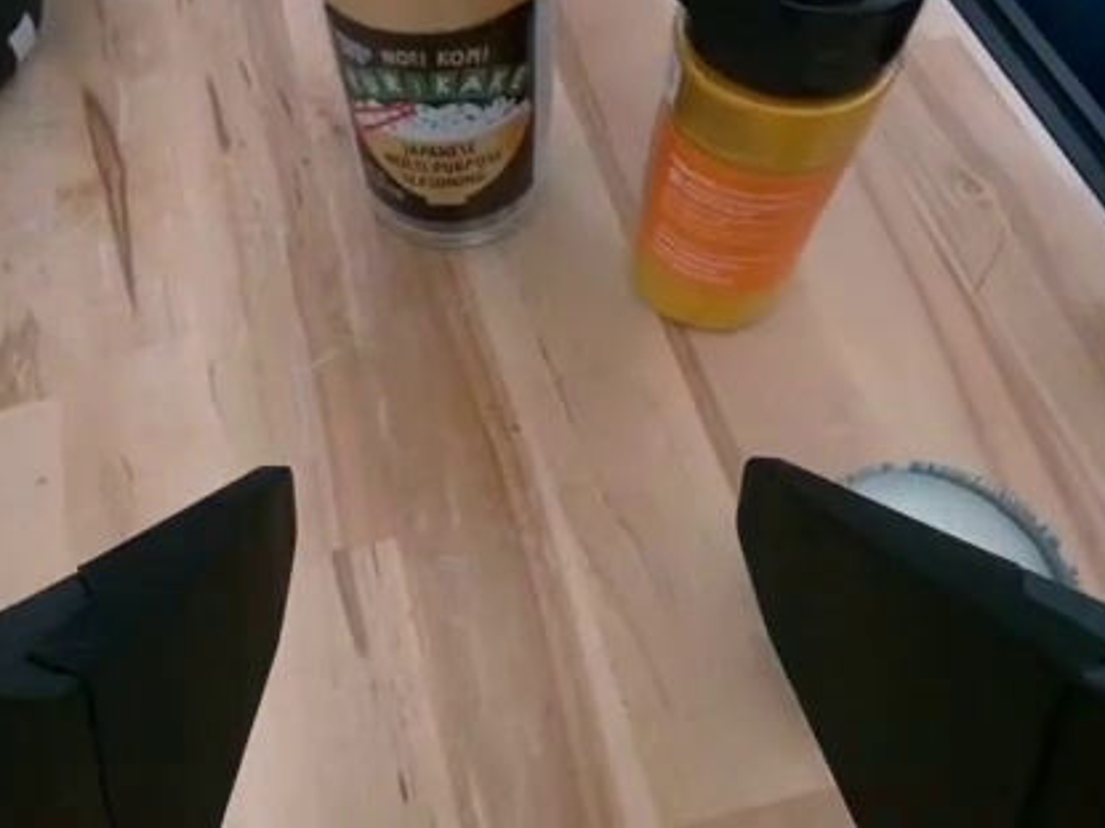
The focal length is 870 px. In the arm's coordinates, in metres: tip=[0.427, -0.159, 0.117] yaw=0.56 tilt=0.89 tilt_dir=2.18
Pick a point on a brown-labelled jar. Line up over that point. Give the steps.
Brown-labelled jar: at (427, 57)
Going straight down, the gripper lands at: (518, 685)
Gap right in the picture ≈ -0.016 m
Gap up in the picture ≈ 0.122 m
Picture right, in the arm's axes = (cos(yaw), sin(yaw)) = (cos(0.56), sin(0.56)) = (0.847, 0.531)
Picture up, in the arm's axes = (-sin(yaw), cos(yaw)) = (-0.531, 0.847)
Move = gap right × picture right + gap up × picture up = -0.016 × (0.847, 0.531) + 0.122 × (-0.531, 0.847) = (-0.078, 0.095) m
Goal = tip + move = (0.427, -0.159) + (-0.078, 0.095) = (0.349, -0.064) m
Length of the move = √((-0.078)² + 0.095²) = 0.123 m
Lined up to begin with (within 0.02 m)? 0.123 ≥ 0.02, so no
